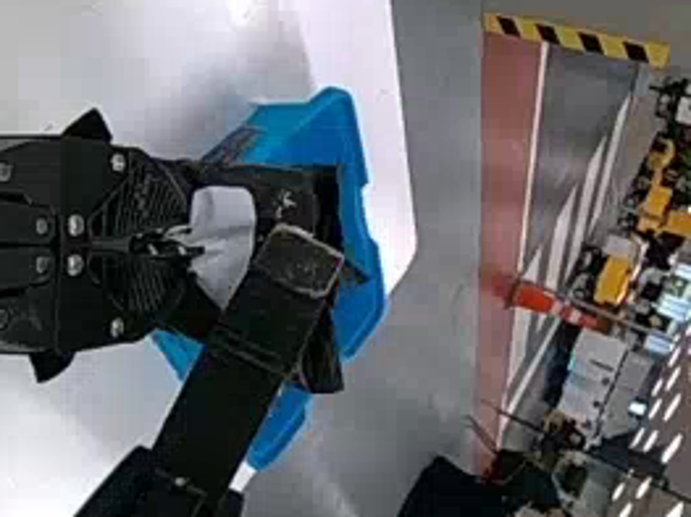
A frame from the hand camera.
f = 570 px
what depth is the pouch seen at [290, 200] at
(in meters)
Roughly 0.29 metres from the viewpoint.
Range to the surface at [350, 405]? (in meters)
I'd say 2.90 metres.
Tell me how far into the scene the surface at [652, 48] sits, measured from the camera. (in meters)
About 2.20 metres from the camera.
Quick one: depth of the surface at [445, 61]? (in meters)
2.41 metres or so.
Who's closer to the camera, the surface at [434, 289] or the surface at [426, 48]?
The surface at [426, 48], I think.
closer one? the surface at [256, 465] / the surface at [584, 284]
It looks like the surface at [256, 465] is nearer.
